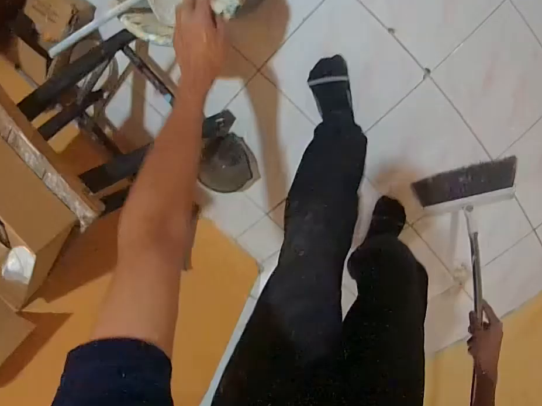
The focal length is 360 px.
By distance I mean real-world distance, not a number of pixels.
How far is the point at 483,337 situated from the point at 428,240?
0.525 meters

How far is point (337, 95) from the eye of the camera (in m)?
0.840

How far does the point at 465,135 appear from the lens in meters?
0.799

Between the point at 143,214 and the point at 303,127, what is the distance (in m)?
0.650

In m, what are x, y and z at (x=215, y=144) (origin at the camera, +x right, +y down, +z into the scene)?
(-0.144, -0.154, 0.932)

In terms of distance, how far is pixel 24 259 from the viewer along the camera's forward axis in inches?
22.77

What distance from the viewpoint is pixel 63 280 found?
0.615 meters

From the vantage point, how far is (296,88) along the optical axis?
0.853 metres

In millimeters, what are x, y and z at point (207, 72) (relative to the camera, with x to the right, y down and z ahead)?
(-80, -168, 438)

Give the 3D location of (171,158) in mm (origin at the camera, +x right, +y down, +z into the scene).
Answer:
(-101, -45, 356)

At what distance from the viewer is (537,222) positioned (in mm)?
884

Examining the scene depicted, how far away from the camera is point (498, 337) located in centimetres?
49.3

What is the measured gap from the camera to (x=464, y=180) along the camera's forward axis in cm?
73.8

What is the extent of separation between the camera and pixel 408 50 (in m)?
0.748
